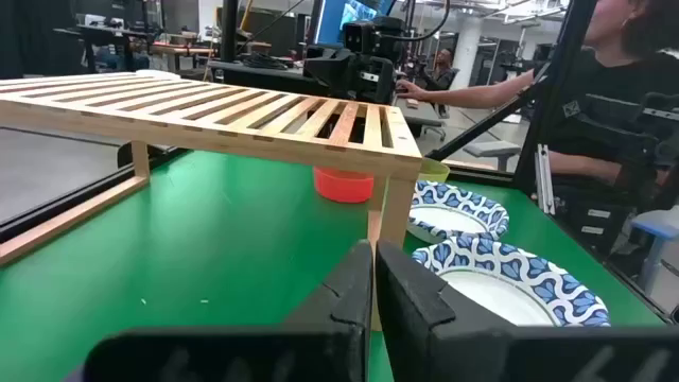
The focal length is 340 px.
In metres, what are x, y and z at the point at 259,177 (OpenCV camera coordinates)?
(-0.150, -0.030, 0.620)

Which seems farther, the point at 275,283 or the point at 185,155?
the point at 185,155

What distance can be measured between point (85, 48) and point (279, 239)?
470.8 centimetres

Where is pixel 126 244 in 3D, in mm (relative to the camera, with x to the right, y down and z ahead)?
(-248, 58, 392)

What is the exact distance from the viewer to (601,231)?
747mm

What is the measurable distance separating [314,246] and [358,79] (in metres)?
0.281

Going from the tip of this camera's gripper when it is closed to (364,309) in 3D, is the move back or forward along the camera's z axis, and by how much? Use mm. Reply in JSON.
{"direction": "back", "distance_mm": 45}

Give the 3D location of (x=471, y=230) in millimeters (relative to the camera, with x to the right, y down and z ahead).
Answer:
(194, 54, 515)

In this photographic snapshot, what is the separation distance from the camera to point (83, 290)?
0.317 m

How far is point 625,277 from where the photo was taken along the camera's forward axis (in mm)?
448

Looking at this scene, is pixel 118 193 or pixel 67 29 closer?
pixel 118 193

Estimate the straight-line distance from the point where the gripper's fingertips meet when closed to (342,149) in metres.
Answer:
0.144

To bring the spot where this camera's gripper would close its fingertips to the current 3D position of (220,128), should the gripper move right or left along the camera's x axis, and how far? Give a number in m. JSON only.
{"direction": "left", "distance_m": 0.100}

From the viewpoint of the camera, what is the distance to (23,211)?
1.327 ft

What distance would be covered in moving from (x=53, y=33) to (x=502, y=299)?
5209 mm

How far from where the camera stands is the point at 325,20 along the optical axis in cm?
89.5

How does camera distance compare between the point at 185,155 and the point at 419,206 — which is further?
the point at 185,155

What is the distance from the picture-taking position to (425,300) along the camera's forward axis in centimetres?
6.7

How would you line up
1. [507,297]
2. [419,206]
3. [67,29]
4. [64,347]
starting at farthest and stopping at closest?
[67,29] → [419,206] → [507,297] → [64,347]

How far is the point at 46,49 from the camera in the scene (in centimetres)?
389.3

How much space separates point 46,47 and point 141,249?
502.2cm

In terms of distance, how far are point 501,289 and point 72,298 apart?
43.0cm

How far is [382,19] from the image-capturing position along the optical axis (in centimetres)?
58.5

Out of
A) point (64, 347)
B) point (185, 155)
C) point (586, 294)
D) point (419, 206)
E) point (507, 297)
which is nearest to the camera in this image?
point (64, 347)

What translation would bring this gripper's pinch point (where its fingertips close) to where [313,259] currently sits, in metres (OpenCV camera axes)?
(-0.045, 0.058, 0.300)

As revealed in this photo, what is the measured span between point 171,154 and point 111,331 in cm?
44.1

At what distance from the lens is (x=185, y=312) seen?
30.8 centimetres
